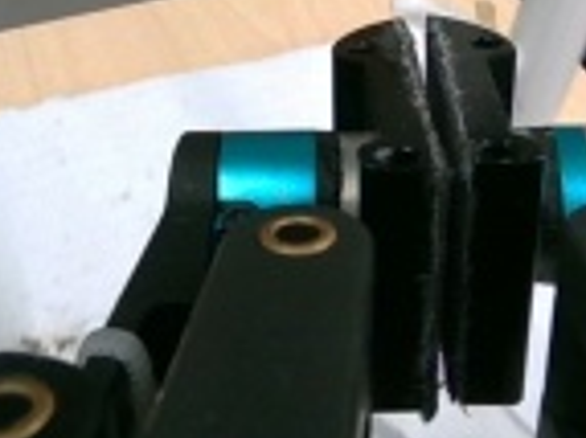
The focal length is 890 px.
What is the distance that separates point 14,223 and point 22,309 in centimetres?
4.8

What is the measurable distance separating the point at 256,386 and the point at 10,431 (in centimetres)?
1.6

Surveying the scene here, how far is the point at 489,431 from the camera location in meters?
0.356

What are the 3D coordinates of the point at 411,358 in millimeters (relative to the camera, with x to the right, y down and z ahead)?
(13, 15, 96)

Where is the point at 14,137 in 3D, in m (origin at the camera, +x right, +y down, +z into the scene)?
(-0.139, -0.042, 0.453)

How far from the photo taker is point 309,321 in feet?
0.217

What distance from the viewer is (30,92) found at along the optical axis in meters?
0.502

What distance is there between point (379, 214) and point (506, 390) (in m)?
0.025

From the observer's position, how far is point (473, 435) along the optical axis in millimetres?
355

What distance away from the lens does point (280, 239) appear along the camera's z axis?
0.079 m

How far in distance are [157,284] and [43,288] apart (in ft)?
1.087

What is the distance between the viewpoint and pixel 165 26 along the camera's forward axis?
544 millimetres

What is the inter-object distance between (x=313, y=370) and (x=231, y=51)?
48.7 cm

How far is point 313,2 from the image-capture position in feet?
1.862

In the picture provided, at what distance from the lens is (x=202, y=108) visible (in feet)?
1.559

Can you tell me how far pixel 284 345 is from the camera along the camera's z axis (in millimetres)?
64

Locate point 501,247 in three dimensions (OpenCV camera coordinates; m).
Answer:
(0.021, 0.003, 0.091)

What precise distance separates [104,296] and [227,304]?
1.118 feet
